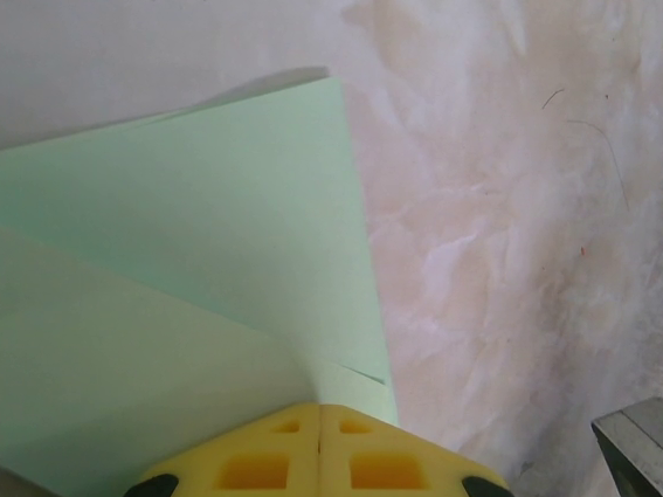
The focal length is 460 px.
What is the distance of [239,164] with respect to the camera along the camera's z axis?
0.07 metres

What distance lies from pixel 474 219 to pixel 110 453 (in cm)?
9.6

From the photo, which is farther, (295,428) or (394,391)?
(394,391)

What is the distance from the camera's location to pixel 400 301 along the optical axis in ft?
0.35

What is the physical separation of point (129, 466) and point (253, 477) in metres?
0.02

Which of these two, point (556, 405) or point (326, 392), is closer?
point (326, 392)

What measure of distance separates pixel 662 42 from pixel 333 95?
0.570ft

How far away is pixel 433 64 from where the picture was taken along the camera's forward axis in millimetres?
100

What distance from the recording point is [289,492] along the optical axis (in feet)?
0.20

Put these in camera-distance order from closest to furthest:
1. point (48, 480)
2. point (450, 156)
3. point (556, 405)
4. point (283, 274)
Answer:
point (48, 480) < point (283, 274) < point (450, 156) < point (556, 405)

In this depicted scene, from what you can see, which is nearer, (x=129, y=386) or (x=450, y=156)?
(x=129, y=386)

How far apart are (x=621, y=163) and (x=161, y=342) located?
0.18 m

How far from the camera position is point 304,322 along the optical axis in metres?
0.09

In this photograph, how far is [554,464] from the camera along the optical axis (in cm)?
19.0

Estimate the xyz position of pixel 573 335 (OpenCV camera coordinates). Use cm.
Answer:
(9.3, 3.3, 17.9)

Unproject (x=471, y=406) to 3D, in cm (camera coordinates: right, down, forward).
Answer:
(4.2, 4.7, 13.6)

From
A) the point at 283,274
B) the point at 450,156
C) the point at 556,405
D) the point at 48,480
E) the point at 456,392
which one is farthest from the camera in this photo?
the point at 556,405

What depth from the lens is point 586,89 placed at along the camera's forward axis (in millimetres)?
150

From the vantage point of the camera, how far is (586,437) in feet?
0.69

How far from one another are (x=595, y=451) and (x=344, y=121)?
22.4cm

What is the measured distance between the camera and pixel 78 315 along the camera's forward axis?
2.41 inches

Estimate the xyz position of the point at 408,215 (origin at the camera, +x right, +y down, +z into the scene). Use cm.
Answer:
(1.7, -0.7, 10.3)

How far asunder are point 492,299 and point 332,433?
0.246 feet
